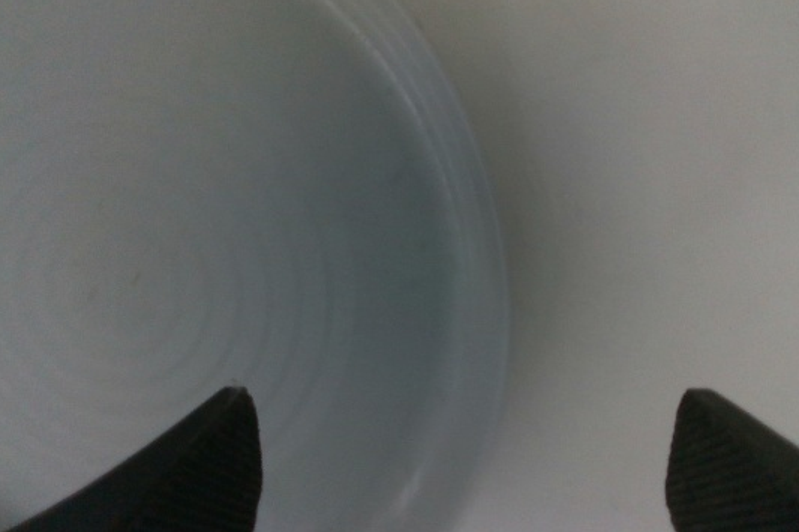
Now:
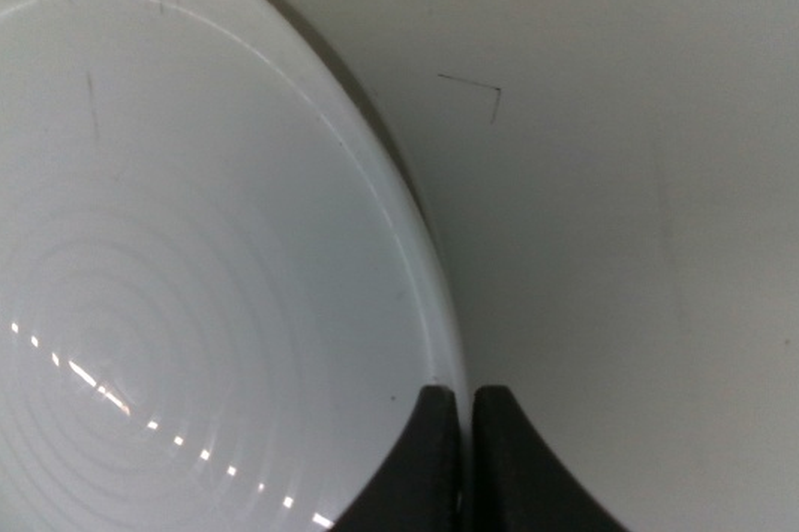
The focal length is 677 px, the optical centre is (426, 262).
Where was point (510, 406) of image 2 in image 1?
on the gripper
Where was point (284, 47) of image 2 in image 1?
out of view
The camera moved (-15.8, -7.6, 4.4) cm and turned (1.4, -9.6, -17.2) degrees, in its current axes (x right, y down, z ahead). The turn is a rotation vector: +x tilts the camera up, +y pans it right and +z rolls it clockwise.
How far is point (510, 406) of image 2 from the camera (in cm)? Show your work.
Same point in image 1: it moves with the camera, so can't triangulate
Estimated depth ~ 10.7 cm
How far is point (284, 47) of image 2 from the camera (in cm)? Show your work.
Same point in image 1: out of view, so can't triangulate
Estimated depth ~ 16.3 cm
